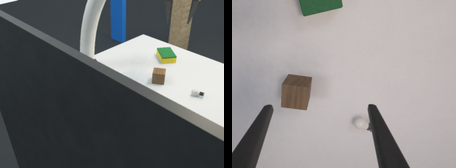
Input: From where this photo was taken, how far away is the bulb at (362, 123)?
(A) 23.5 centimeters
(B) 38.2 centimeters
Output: B
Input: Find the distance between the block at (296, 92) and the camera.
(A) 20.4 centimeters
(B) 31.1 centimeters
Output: B
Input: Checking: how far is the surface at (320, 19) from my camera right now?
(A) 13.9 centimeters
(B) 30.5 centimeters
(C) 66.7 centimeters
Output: B
